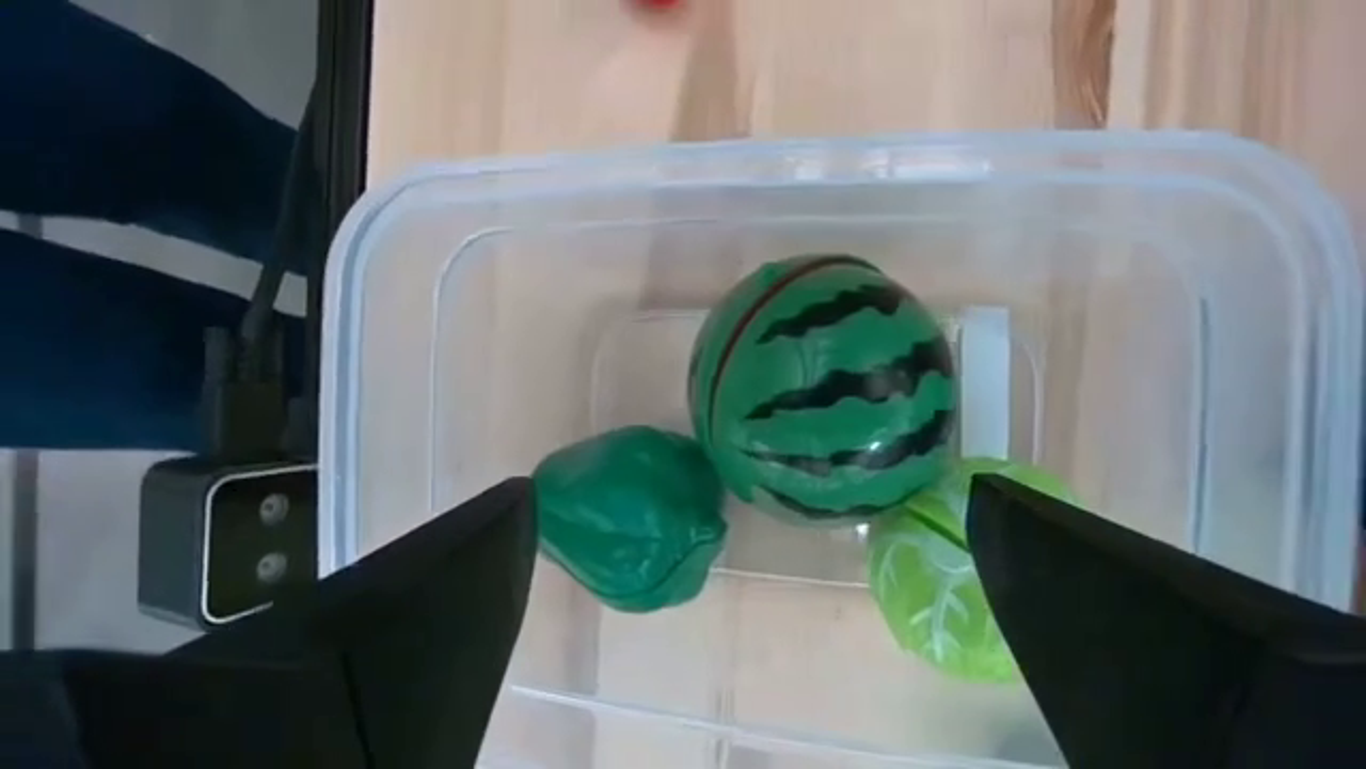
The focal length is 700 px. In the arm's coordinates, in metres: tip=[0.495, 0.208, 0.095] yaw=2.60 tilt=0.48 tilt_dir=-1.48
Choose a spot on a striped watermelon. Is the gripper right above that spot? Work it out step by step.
Striped watermelon: at (822, 417)
Spot straight below the gripper: (795, 481)
Gap right in the image ~ 0.006 m
Gap up in the image ~ 0.013 m
Image right, in the arm's axes = (cos(yaw), sin(yaw)) = (cos(2.60), sin(2.60)) = (-0.857, 0.516)
Image up, in the arm's axes = (-sin(yaw), cos(yaw)) = (-0.516, -0.857)
Move = gap right * image right + gap up * image up = 0.006 * (-0.857, 0.516) + 0.013 * (-0.516, -0.857) = (-0.012, -0.008) m
New position = tip + move = (0.495, 0.208) + (-0.012, -0.008) = (0.483, 0.200) m
Length of the move = sqrt((-0.012)**2 + (-0.008)**2) = 0.014 m
Lined up (within 0.02 m)? 0.014 < 0.02, so yes
